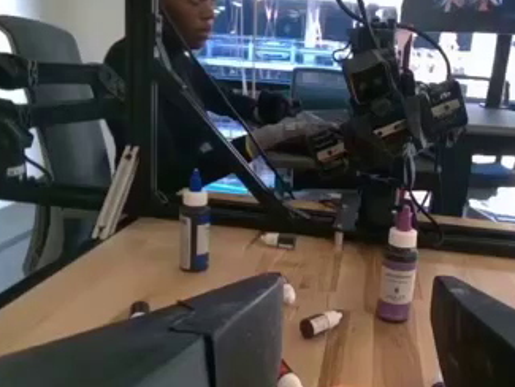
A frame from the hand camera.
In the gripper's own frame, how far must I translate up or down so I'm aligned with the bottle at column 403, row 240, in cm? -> Down by 15.6 cm.
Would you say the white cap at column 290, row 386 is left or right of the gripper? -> Left.
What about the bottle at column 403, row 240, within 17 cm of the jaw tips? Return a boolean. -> False
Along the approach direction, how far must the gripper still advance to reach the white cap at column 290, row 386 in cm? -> About 22.5 cm.
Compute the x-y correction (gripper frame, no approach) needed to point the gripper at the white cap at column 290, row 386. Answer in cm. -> Left by 3.1 cm and down by 21.2 cm.
